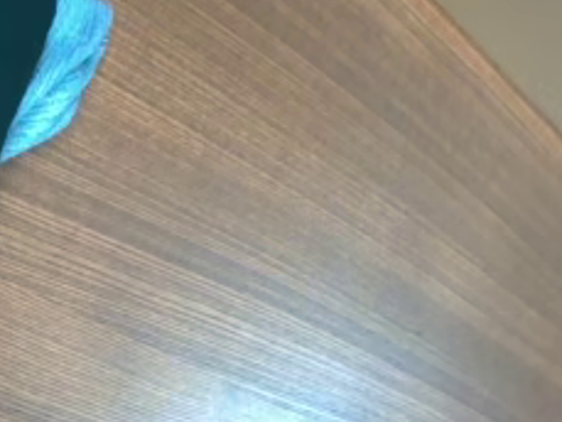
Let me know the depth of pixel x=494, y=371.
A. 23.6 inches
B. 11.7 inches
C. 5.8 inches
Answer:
A
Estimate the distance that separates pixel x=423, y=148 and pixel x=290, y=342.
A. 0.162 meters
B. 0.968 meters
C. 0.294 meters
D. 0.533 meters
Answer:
A
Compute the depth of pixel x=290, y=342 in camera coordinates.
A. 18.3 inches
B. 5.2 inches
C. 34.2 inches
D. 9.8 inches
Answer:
A
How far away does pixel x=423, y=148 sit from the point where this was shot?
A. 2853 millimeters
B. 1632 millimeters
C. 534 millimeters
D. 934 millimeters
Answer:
C
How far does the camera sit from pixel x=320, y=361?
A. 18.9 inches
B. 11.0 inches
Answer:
A
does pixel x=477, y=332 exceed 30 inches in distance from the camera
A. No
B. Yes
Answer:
A
